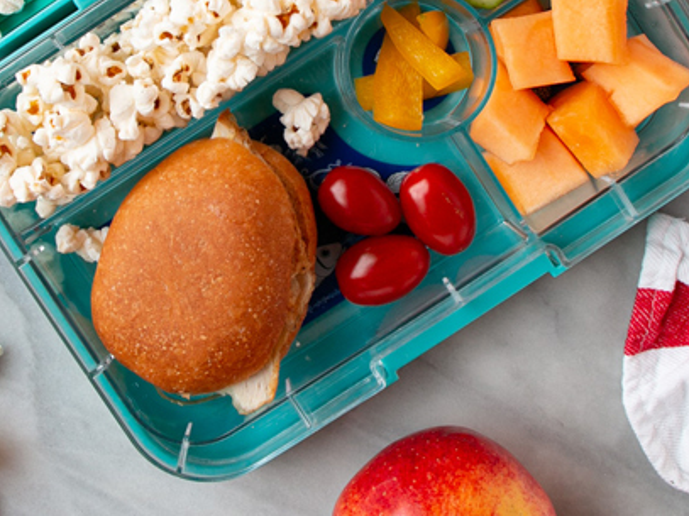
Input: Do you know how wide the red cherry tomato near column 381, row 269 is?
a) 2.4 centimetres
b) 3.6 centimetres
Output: a
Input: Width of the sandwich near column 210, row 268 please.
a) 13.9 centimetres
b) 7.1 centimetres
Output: b
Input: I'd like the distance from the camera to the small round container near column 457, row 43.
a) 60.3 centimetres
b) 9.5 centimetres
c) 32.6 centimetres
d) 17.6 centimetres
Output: c
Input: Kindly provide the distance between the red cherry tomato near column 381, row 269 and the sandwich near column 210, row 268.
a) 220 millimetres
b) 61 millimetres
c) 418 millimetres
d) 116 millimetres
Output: b
